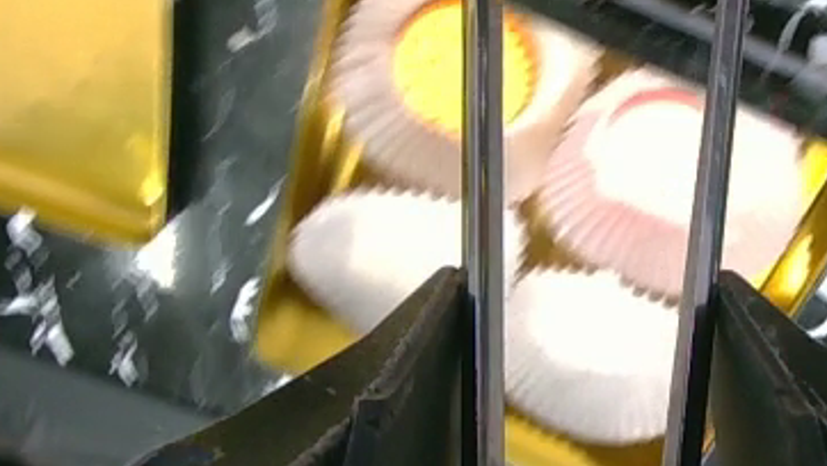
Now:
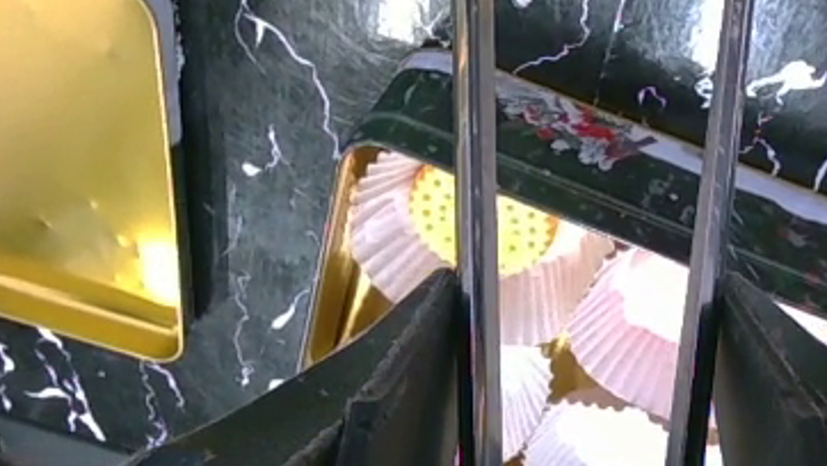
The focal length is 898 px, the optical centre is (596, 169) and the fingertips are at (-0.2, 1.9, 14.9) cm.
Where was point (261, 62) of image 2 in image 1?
out of view
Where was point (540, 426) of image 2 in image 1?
[512, 303]
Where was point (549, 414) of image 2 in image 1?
[521, 285]
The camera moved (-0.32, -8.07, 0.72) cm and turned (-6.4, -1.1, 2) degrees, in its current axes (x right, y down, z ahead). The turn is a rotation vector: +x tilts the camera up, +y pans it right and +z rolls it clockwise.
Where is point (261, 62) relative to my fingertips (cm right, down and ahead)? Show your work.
In image 1: out of view, so can't triangulate
Estimated depth ≈ 29.1 cm
Right of the camera = (x − centre x) × depth / focal length = (261 − 596) × 29.1 / 898 = -10.9 cm
Down from the camera = (y − centre y) × depth / focal length = (62 − 169) × 29.1 / 898 = -3.5 cm
Offset = (right, down, depth) − fingertips = (-10.9, -3.5, 29.1) − (-0.2, 1.9, 14.9) = (-10.7, -5.4, 14.2) cm
Would closing now pinch that exact spot? no
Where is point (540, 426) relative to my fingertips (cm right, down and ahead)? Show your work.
In image 1: (512, 303)
Lens distortion: small
Corrected for the turn = (512, 303) rotated by (6.4, 1.1, -2) degrees = (533, 204)
Shift in y = 204 − 426 = -222 px
Pixels from centre = 204 − 169 = 35 px
Depth = (focal length × move down − pixels from centre × move ahead) / shift = (898 × (-8.07) − 35 × 0.72) / (-222) = (-7246.86 − 25.2) / (-222) = -7272.06 / (-222) = 32.8 cm
Right of the camera = (x − centre x) × depth / focal length = (540 − 596) × 32.8 / 898 = -2.0 cm
Down from the camera = (y − centre y) × depth / focal length = (426 − 169) × 32.8 / 898 = 9.4 cm
Offset = (right, down, depth) − fingertips = (-2.0, 9.4, 32.8) − (-0.2, 1.9, 14.9) = (-1.8, 7.5, 17.9) cm
Would closing now pinch that exact spot? no
